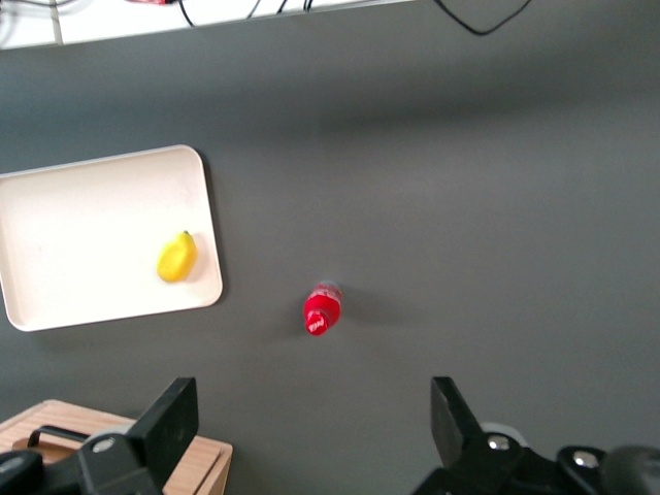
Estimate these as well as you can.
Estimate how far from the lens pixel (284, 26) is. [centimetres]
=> Approximately 64.3 cm.
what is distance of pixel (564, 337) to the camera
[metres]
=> The depth is 0.658 m.
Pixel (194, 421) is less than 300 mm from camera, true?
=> yes
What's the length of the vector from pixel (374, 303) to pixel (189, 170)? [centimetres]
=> That's roughly 38.0 cm.
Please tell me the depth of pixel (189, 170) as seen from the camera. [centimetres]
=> The camera is 66.0 cm from pixel (189, 170).
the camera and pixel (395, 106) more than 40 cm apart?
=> yes
